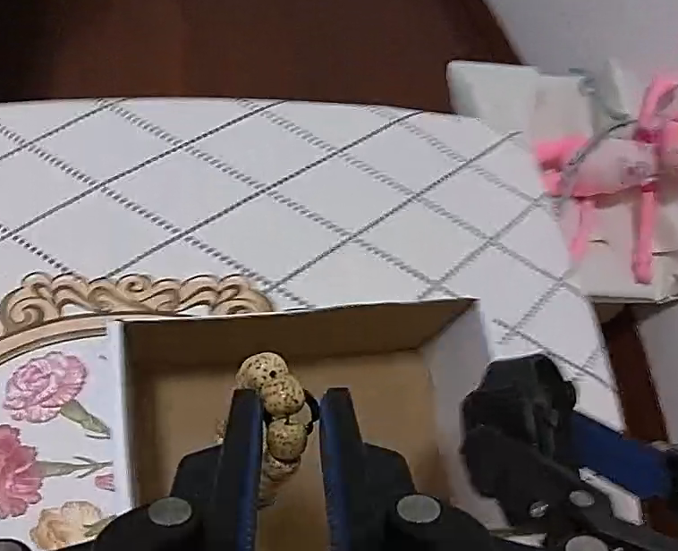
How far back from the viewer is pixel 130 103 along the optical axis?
0.34 meters

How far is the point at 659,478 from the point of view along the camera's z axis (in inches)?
6.46

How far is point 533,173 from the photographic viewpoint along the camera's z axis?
42.4 cm

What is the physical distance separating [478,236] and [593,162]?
50.0 centimetres

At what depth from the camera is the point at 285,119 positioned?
1.224 feet

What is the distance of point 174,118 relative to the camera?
0.35 m

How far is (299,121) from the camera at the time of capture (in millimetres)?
377

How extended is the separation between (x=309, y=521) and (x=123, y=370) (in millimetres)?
127

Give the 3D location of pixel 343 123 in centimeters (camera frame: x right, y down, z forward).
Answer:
(0.5, -10.9, 38.7)

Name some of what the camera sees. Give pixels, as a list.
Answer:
- tan beaded bracelet (279, 413)

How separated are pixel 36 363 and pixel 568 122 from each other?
860 mm

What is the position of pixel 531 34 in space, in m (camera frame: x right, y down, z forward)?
(0.430, -0.517, 1.062)

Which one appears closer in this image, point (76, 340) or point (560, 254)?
point (76, 340)

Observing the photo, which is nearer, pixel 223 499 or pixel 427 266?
pixel 223 499

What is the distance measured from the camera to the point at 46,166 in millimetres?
305

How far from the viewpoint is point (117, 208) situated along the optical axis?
308mm

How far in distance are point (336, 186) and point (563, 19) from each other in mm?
883

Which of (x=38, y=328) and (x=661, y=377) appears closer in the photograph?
(x=38, y=328)
